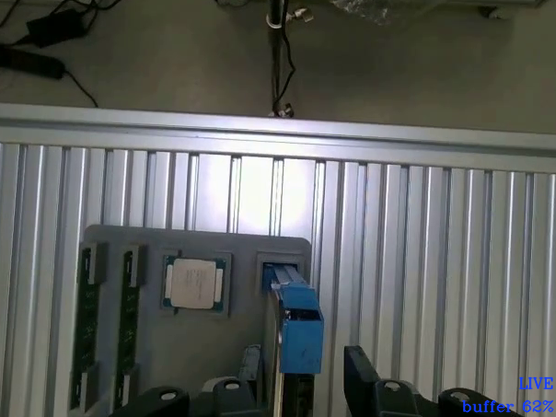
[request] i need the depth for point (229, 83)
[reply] Approx. 118.8 centimetres.
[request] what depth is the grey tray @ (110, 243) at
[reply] Approx. 31.8 centimetres.
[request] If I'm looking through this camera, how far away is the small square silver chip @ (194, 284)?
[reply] Approx. 30.6 centimetres.
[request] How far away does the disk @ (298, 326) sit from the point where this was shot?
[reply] Approx. 17.2 centimetres.
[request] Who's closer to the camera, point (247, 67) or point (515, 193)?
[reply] Point (515, 193).
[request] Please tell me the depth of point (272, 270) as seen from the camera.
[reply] Approx. 29.7 centimetres.
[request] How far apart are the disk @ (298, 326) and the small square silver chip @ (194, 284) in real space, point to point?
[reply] Approx. 15.6 centimetres.
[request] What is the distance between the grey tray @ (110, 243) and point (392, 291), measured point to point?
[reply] Approx. 25.9 centimetres.
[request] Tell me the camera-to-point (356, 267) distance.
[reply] Approx. 33.5 centimetres.
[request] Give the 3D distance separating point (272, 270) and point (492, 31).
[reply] Approx. 134.1 centimetres.
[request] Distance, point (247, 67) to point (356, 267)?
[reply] Approx. 101.5 centimetres.
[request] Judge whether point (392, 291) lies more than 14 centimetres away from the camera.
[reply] Yes.
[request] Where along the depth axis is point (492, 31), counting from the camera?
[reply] Approx. 122.2 centimetres.
